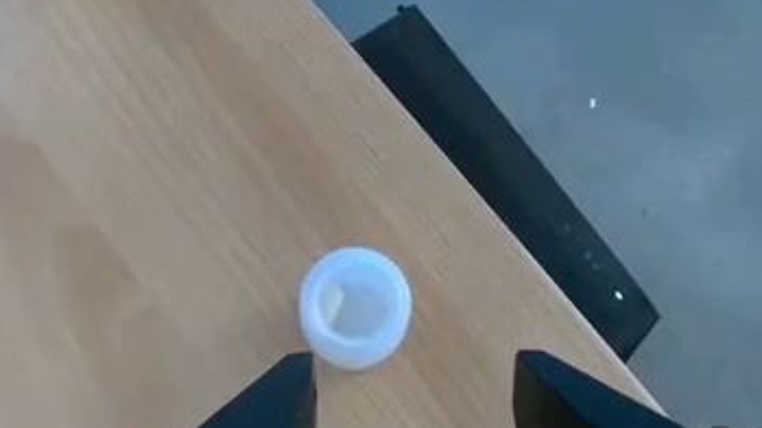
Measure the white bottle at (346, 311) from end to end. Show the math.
Real size ≈ 3.2 cm
Endpoints: (303, 333), (407, 281)
Size in pixels = √((407 − 303)² + (333 − 281)²) = 116 px
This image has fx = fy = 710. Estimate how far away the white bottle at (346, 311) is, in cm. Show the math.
Depth = focal length × real size / size in pixels = 710 × 3.2 / 116 = 19.6 cm
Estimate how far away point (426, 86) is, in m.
0.806
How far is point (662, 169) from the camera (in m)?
1.319
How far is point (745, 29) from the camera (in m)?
1.385
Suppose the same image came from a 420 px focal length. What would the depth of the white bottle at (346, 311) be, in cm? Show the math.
Depth = focal length × real size / size in pixels = 420 × 3.2 / 116 = 11.6 cm
